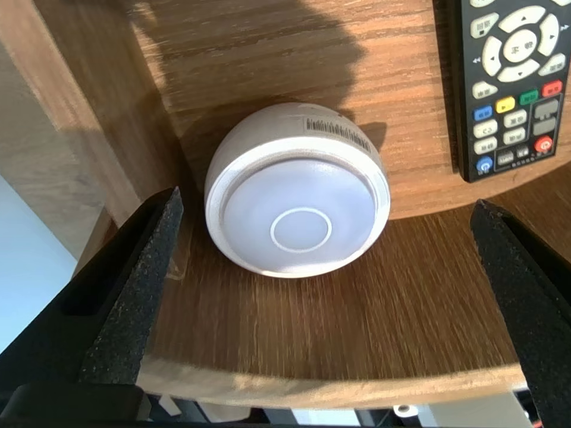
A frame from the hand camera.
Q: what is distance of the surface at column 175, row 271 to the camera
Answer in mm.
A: That's 168 mm.
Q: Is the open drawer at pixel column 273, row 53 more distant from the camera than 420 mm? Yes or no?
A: no
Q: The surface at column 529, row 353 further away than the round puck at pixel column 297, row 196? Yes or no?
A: no
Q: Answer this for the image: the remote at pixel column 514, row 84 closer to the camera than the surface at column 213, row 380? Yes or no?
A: no
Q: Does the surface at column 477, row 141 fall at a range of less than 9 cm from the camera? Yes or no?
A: no
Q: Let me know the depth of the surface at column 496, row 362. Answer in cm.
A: Looks like 16.6 cm.
